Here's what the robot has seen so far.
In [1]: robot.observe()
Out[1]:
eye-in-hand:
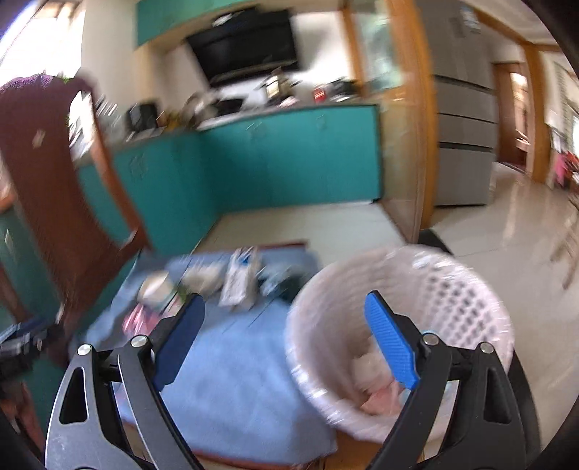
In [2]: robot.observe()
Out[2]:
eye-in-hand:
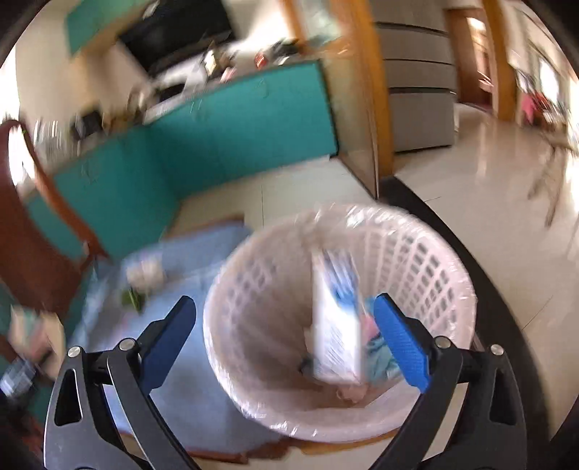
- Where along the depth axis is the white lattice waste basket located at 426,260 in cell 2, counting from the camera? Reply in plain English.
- The distance from the camera to the white lattice waste basket located at 426,260 in cell 2 is 9.2 inches.
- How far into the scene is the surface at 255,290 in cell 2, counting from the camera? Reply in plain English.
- The distance between the camera and the surface at 255,290 in cell 2 comes out to 11.3 inches.
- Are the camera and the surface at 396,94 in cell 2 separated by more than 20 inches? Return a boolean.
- True
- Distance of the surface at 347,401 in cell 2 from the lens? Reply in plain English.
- Along the camera's viewing axis, the surface at 347,401 in cell 2 is 9.5 inches out.
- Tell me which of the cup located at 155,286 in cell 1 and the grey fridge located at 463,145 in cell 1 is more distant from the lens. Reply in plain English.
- Of the cup located at 155,286 in cell 1 and the grey fridge located at 463,145 in cell 1, the more distant from the viewpoint is the grey fridge.
